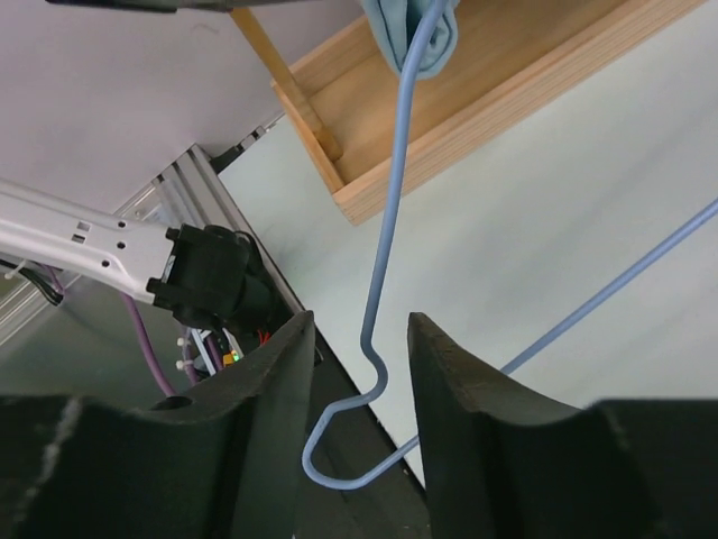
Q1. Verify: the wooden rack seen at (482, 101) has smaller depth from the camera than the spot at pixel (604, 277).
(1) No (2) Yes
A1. 1

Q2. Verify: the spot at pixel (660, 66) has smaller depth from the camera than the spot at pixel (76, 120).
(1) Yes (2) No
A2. 1

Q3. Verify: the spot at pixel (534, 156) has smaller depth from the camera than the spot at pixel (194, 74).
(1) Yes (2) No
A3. 1

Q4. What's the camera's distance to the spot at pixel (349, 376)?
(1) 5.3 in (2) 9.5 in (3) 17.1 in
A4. 3

